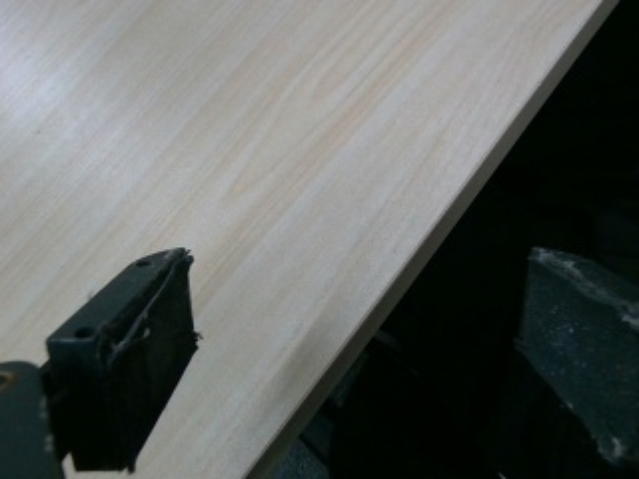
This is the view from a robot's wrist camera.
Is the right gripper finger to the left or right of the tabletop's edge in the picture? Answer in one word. Right
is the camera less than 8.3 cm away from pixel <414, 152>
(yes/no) No
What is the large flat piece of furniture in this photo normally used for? It is normally used as a surface to put things on or work at.
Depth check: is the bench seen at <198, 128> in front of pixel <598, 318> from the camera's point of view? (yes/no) No
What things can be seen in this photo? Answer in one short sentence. A pale wood-grain tabletop, two dark gripper fingers and a dark area beyond the table's edge are in view.
